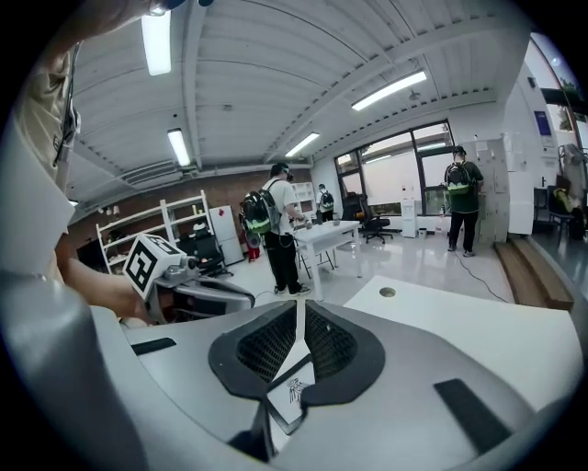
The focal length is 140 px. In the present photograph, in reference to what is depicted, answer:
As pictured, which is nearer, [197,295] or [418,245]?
[197,295]

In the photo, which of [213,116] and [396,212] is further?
[396,212]

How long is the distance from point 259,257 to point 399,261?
11.101 ft

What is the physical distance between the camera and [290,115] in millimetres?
2315

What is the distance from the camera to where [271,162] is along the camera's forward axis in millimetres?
4447

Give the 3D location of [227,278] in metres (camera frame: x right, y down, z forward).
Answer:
(-1.566, 0.965, 2.770)

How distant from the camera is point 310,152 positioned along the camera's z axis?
4715 millimetres

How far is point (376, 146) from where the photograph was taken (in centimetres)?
343.7

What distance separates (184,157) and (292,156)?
3.56m

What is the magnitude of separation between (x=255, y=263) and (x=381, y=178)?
4336 millimetres

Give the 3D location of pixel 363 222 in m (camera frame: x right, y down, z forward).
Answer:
(1.825, -0.342, 3.725)

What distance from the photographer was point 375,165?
12.111 feet

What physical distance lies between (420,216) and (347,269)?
251.4 cm

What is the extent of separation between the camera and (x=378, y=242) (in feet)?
10.00

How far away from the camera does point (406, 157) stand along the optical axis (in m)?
2.85

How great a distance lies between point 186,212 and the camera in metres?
3.29

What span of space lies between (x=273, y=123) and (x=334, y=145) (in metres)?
2.54

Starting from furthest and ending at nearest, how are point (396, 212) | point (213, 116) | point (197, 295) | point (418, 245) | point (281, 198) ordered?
point (396, 212)
point (418, 245)
point (213, 116)
point (281, 198)
point (197, 295)

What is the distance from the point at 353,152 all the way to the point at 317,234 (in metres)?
4.08

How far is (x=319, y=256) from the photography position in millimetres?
2867

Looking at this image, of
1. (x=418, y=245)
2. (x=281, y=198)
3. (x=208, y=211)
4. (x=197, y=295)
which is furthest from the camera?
(x=208, y=211)

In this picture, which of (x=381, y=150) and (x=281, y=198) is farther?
(x=381, y=150)

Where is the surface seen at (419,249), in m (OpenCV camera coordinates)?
(2.321, 0.300, 2.177)
